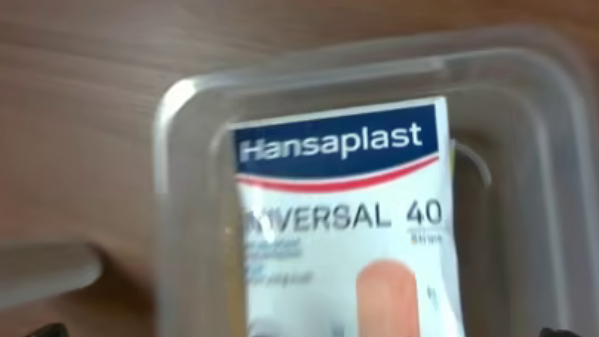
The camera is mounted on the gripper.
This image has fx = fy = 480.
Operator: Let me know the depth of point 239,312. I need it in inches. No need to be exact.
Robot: 7
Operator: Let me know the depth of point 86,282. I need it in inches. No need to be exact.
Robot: 10
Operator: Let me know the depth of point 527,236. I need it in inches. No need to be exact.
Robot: 9
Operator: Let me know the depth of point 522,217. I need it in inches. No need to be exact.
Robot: 9
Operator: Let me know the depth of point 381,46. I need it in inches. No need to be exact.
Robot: 10
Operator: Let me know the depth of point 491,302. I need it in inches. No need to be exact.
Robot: 9
